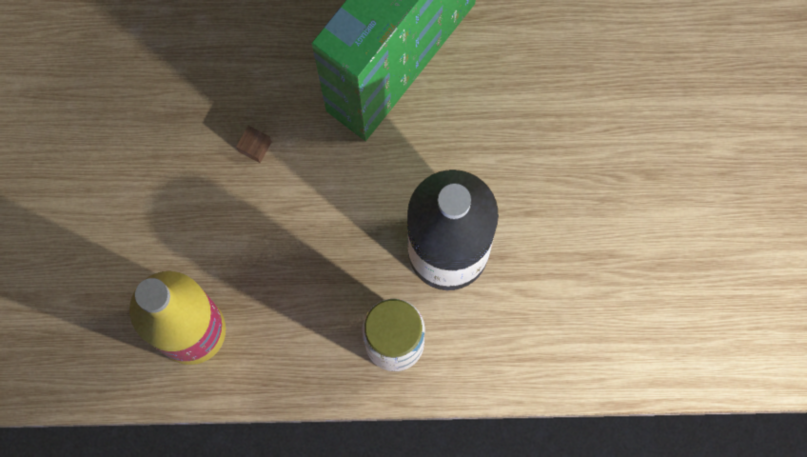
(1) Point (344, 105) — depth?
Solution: Around 1.91 m.
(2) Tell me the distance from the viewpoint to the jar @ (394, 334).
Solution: Around 1.83 m.
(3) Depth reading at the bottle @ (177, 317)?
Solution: Around 1.76 m.
